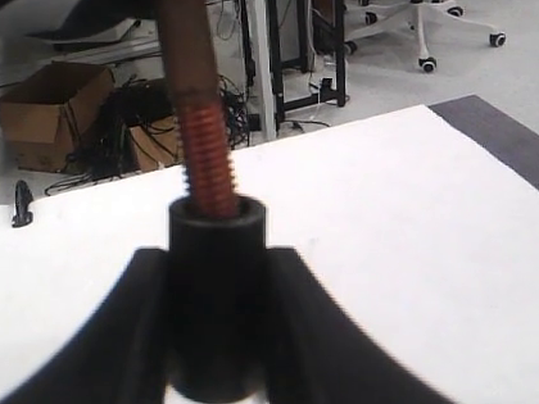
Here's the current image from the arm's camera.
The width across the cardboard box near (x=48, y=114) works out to 1.4 feet.
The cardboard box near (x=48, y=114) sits 6.7 feet from the camera.
